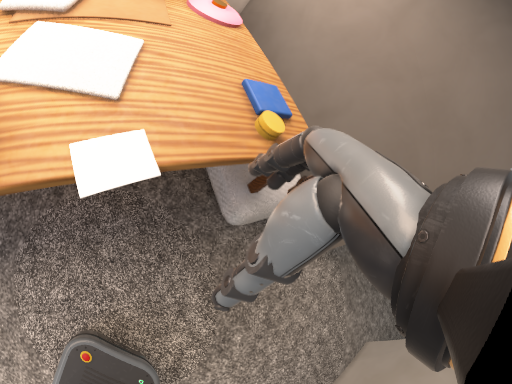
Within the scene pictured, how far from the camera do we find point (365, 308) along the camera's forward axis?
1890 mm

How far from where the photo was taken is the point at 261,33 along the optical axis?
1890mm

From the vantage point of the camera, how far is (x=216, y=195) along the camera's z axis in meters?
1.388

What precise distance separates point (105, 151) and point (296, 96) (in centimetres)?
162.0

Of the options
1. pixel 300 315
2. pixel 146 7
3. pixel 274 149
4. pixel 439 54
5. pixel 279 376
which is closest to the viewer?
pixel 274 149

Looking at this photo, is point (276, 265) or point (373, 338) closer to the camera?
point (276, 265)

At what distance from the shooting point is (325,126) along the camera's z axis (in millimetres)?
1595

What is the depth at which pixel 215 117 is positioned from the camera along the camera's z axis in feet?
2.278

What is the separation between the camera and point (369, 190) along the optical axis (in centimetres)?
6.7

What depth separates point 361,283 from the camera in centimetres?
200.2

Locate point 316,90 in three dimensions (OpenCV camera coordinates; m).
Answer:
(0.463, -0.777, 1.592)

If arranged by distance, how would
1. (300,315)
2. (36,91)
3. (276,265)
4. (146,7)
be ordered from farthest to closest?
(300,315) → (146,7) → (36,91) → (276,265)

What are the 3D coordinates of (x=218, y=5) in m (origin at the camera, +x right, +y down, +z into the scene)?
(-0.219, -1.091, 1.013)

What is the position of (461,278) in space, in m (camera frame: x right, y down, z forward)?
(0.034, 0.014, 0.025)

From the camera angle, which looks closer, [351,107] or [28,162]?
[28,162]

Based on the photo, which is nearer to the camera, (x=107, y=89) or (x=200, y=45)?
(x=107, y=89)

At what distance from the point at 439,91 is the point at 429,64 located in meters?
0.179

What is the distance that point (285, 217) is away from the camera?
3.64 inches

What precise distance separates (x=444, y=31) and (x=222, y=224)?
6.204ft

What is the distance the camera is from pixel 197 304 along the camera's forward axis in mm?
1118

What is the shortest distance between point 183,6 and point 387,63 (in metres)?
1.283

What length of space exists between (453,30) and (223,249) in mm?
1993

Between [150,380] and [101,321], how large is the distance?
0.386 metres
